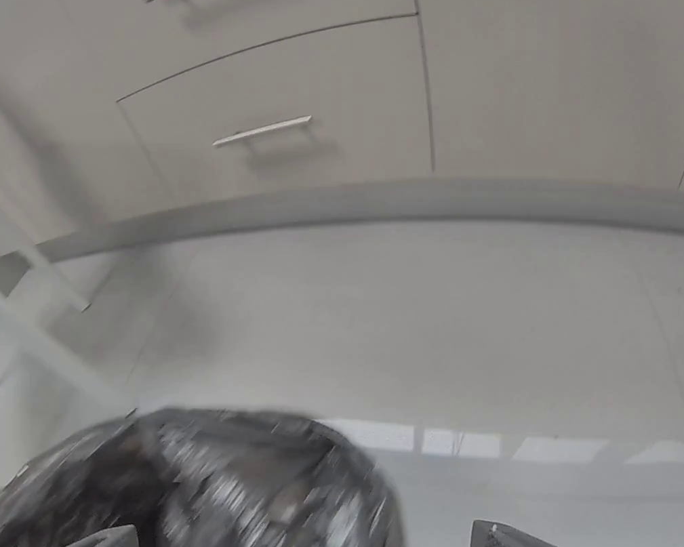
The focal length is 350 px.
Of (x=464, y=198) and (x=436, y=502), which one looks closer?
(x=436, y=502)

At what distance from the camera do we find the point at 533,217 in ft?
1.91

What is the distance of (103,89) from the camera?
46.3 cm

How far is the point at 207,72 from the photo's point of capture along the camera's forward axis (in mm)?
445

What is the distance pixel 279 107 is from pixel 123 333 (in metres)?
0.48

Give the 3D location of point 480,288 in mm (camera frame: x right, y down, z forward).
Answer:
(200, 16, 495)

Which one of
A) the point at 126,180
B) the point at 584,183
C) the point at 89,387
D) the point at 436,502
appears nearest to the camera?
the point at 436,502

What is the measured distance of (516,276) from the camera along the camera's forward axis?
1.636ft

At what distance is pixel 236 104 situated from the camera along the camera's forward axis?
18.74 inches

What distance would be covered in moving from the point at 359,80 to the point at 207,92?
211 mm

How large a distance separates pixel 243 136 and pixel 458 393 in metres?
0.45

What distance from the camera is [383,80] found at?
43.1cm

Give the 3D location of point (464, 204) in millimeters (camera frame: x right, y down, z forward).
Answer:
(206, -120, 591)

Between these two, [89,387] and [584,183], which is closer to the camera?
[89,387]

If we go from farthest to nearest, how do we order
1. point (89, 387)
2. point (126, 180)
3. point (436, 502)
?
point (126, 180) → point (89, 387) → point (436, 502)

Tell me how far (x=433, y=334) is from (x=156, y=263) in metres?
0.60

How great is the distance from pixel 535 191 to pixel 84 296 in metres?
0.94

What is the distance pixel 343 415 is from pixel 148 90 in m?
0.54

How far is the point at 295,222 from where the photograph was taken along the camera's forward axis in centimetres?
69.1

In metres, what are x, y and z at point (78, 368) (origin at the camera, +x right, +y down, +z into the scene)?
(-0.340, 0.109, 0.364)

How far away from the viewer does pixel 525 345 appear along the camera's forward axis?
41.6cm

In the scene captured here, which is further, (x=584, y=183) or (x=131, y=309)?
(x=131, y=309)

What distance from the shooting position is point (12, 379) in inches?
21.89
